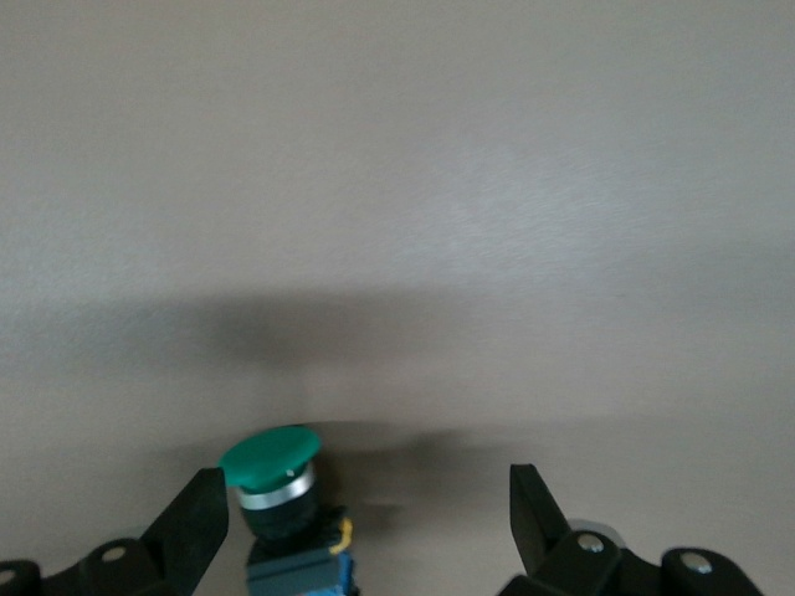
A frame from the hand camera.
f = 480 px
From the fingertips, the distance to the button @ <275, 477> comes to 3cm.
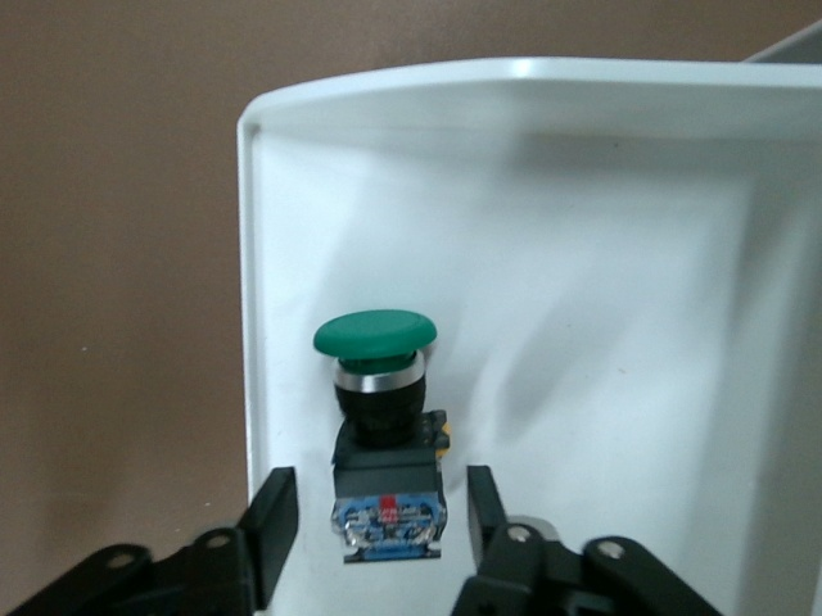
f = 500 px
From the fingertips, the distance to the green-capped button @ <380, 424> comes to 4cm.
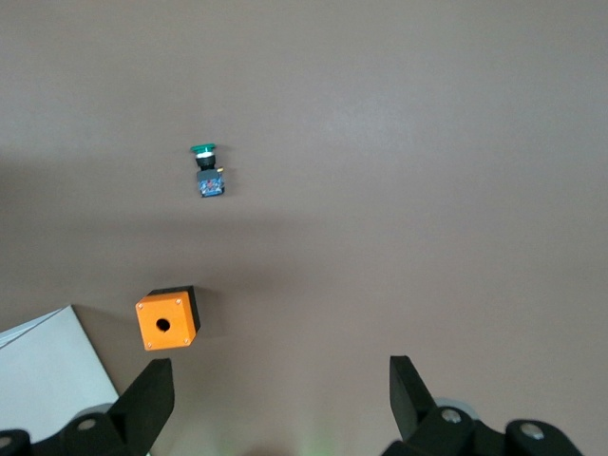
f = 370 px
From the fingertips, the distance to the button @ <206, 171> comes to 45cm.
